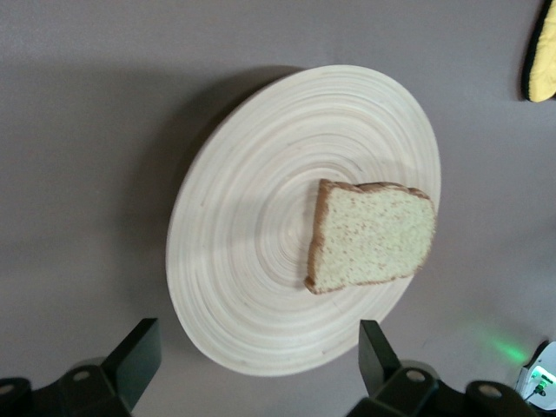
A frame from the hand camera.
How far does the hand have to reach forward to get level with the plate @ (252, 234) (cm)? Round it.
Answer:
14
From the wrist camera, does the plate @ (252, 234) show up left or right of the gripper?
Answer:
left
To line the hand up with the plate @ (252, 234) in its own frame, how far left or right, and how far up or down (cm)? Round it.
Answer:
left 2 / up 3
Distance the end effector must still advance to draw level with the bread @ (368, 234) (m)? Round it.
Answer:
0.19
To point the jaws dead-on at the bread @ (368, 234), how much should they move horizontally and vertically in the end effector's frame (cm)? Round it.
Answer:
right 10 / up 2
